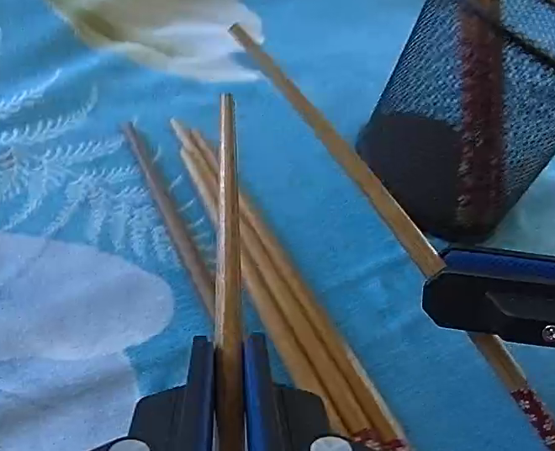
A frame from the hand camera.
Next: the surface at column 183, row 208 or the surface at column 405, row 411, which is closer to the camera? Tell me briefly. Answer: The nearer one is the surface at column 405, row 411.
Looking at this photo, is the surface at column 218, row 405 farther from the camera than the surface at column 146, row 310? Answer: no
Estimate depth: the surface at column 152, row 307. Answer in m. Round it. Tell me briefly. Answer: The depth is 0.16 m.
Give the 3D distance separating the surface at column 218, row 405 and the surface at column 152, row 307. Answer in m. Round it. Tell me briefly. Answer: approx 0.06 m
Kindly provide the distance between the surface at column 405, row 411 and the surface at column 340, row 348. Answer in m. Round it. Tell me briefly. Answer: I get 0.03 m.
